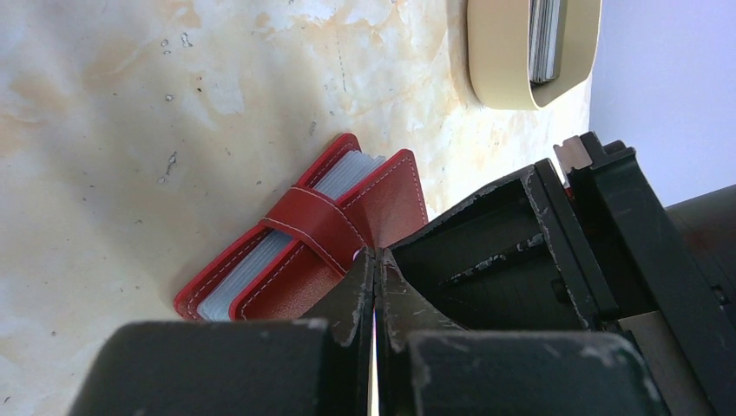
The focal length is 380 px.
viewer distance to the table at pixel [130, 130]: 4 in
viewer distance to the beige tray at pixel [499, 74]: 9 in
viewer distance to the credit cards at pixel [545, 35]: 12 in
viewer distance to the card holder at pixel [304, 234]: 5 in
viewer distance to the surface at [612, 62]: 23 in
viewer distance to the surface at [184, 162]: 5 in
